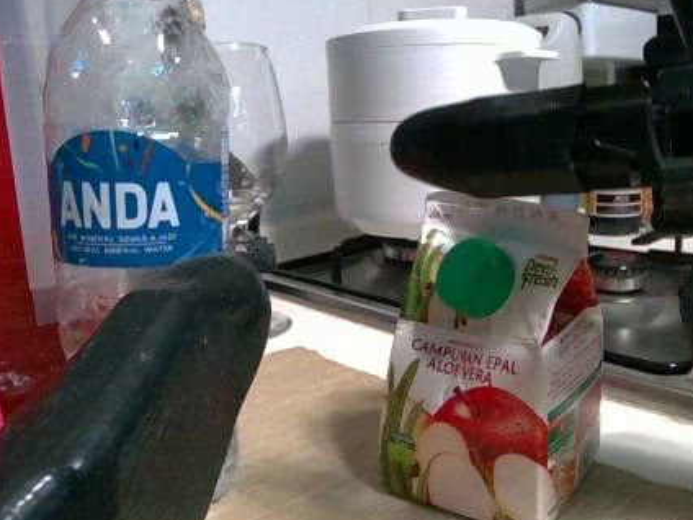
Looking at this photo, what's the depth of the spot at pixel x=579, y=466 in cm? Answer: 23.8
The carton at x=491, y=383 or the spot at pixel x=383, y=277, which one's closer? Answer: carton at x=491, y=383
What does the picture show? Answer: Two black gripper fingers reach over a kitchen counter with a juice carton, a labelled bottle and a stemmed glass, with a white pot on a stove behind.
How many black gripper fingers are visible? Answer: Two
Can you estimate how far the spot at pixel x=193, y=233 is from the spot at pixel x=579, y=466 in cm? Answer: 16.0
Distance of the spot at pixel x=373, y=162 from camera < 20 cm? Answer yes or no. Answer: no
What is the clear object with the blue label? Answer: A plastic water bottle
